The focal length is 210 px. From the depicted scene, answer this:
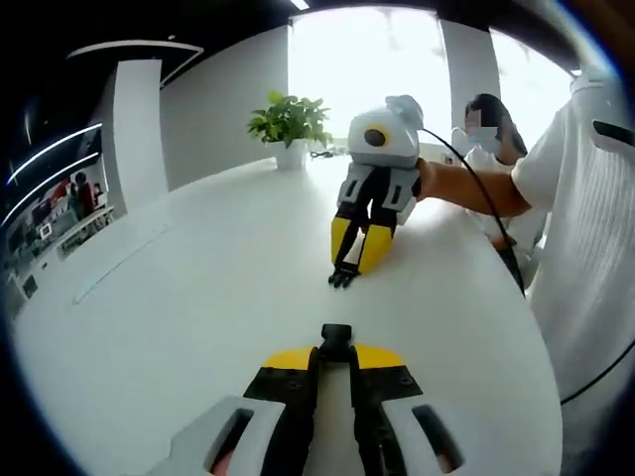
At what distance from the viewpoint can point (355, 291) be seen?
176 millimetres

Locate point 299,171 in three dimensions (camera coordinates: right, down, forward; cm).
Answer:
(-10.3, -28.7, 73.7)

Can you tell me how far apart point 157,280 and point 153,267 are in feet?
0.141

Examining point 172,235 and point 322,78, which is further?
point 322,78

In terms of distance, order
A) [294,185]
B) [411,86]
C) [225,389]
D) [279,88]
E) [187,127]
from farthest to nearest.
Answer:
[187,127]
[279,88]
[411,86]
[294,185]
[225,389]

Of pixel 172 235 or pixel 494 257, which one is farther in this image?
pixel 172 235

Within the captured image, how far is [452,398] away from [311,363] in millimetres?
88

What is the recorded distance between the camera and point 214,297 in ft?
0.561

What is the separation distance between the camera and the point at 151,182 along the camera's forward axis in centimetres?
184.6

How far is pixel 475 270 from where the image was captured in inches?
7.32

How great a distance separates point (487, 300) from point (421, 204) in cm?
25.7

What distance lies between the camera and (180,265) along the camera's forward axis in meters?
0.217

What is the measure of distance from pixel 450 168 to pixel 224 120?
276.1 cm

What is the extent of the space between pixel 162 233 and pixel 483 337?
49.0cm

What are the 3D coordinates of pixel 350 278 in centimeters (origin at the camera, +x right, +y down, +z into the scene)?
(2.2, 2.6, 18.9)

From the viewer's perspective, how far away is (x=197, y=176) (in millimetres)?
2443

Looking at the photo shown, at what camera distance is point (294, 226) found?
0.974 feet

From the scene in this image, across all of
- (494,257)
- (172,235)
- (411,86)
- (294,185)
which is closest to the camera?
(494,257)

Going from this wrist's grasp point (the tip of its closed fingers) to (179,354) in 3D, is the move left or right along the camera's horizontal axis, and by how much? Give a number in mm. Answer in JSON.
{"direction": "left", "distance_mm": 107}

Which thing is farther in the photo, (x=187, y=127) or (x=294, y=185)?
(x=187, y=127)

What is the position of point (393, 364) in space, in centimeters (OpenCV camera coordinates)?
(3.0, 5.2, 8.2)

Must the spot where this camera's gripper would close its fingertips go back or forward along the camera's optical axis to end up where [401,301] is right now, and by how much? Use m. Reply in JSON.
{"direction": "forward", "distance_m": 0.036}

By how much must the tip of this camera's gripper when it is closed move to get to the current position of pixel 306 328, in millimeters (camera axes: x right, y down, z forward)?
(-12, 7, 19)

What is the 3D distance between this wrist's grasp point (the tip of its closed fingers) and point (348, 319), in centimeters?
3.1

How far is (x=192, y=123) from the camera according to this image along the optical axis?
2.082m

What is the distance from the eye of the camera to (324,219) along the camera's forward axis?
12.30 inches

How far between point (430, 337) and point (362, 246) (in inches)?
4.06
